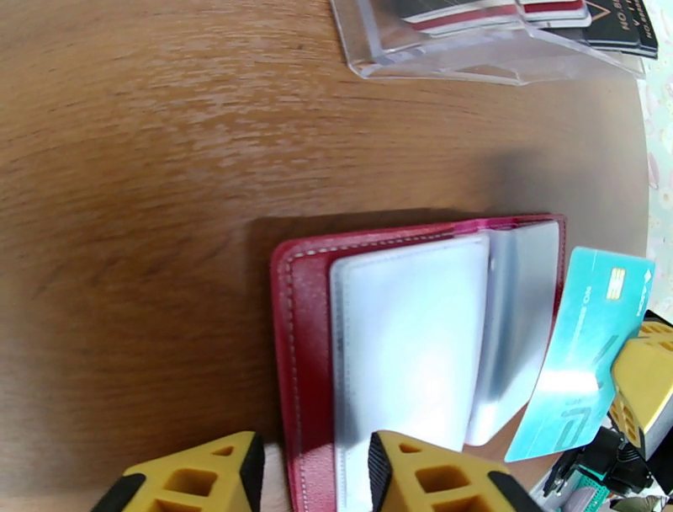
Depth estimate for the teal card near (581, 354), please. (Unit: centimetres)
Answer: 10 centimetres
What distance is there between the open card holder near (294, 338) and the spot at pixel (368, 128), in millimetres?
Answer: 57 millimetres
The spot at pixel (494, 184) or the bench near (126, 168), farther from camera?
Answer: the spot at pixel (494, 184)
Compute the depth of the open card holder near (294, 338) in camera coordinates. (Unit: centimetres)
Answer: 8 centimetres
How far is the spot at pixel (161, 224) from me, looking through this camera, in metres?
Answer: 0.07 metres
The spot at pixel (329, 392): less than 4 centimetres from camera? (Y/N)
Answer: N
